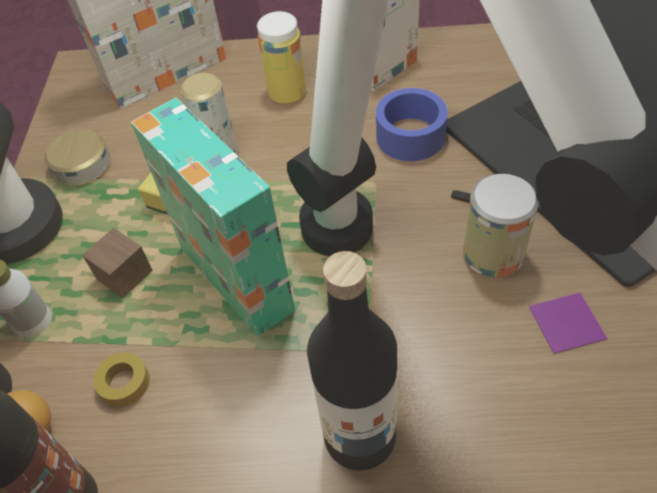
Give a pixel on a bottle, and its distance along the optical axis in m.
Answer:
[354, 370], 0.536 m

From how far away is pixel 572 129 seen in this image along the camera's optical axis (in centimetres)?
40.7

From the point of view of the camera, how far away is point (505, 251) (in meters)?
0.78

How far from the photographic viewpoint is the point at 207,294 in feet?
2.75

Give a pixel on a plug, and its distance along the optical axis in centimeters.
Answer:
(461,195), 89.8 centimeters

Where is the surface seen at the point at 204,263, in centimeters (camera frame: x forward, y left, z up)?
(81.3, 14.8, -2.0)

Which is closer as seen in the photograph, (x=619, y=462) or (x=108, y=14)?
(x=619, y=462)

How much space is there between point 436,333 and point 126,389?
353mm

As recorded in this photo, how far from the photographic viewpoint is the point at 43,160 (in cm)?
100.5

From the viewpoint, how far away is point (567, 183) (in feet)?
1.36

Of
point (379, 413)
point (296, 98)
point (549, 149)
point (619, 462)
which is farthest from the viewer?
point (296, 98)

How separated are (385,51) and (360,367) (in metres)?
0.61

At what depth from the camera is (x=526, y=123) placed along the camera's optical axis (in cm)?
96.3

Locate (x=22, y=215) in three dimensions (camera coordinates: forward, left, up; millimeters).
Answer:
(879, 395, 40)

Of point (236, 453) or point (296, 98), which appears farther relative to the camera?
point (296, 98)

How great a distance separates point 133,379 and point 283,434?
0.18 metres

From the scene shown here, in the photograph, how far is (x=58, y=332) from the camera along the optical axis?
2.689 ft

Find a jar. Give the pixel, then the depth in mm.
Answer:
[282,57], 968 mm

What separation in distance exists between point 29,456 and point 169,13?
681mm

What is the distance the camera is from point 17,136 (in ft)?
7.87
